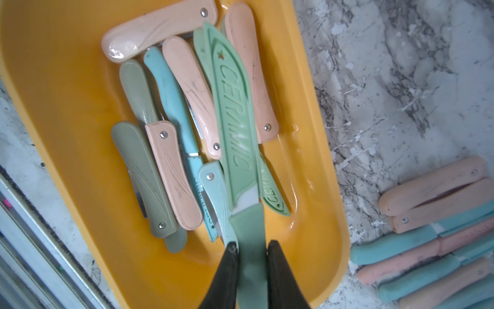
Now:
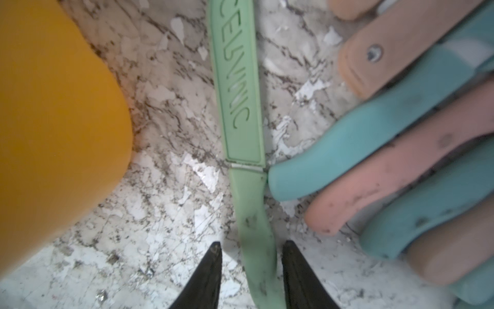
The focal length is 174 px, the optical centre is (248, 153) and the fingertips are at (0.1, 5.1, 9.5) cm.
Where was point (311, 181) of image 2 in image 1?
[367, 259]
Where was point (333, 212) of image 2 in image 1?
[374, 277]
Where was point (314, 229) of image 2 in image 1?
[360, 282]
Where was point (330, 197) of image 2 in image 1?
[373, 270]
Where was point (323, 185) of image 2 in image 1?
[371, 263]
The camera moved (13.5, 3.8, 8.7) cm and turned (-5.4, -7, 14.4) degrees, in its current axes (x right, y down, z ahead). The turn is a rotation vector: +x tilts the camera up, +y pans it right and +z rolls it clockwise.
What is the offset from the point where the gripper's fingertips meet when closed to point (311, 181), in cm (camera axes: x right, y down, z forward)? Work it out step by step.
Match in image 1: (367, 259)
Lens distortion: small
Without the rotation = (367, 259) rotated by (5.4, 7, -14.4) degrees = (417, 211)
Shift in x = 417 − 311 = 106 px
Pixels from centre = 417 − 248 = 169 px
Depth = (focal length × move right − pixels from centre × move ahead) ÷ shift = (174 × 13.5 − 169 × 8.7) ÷ 106 = (2349 − 1470.3) ÷ 106 = 878.7 ÷ 106 = 8.3 cm
Right of the camera = (x − centre x) × depth ÷ focal length = (311 − 248) × 8.3 ÷ 174 = 3.0 cm
Down from the camera = (y − centre y) × depth ÷ focal length = (181 − 153) × 8.3 ÷ 174 = 1.3 cm
From the fingertips = (right, down, depth) − fingertips = (3.0, 1.3, 8.3) − (0.1, 5.1, 9.5) = (2.9, -3.8, -1.2) cm
Between the fingers? no
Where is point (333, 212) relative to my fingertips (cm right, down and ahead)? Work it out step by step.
Match in image 1: (374, 277)
Lens distortion: small
Without the rotation = (374, 277) rotated by (5.4, 7, -14.4) degrees = (429, 227)
Shift in x = 429 − 333 = 96 px
Pixels from centre = 429 − 248 = 181 px
Depth = (focal length × move right − pixels from centre × move ahead) ÷ shift = (174 × 13.5 − 181 × 8.7) ÷ 96 = (2349 − 1574.7) ÷ 96 = 774.3 ÷ 96 = 8.1 cm
Right of the camera ≈ 4.0 cm
Down from the camera ≈ 2.6 cm
From the fingertips = (right, down, depth) − fingertips = (4.0, 2.6, 8.1) − (0.1, 5.1, 9.5) = (3.9, -2.5, -1.4) cm
Between the fingers? no
